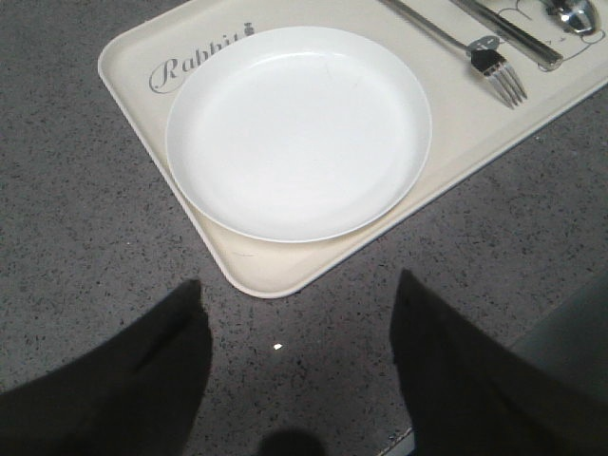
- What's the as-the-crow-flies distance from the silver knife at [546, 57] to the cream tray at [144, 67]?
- 313mm
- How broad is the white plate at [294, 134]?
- 180mm
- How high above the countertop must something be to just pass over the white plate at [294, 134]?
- 17mm
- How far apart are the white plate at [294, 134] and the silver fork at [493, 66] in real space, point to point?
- 153mm
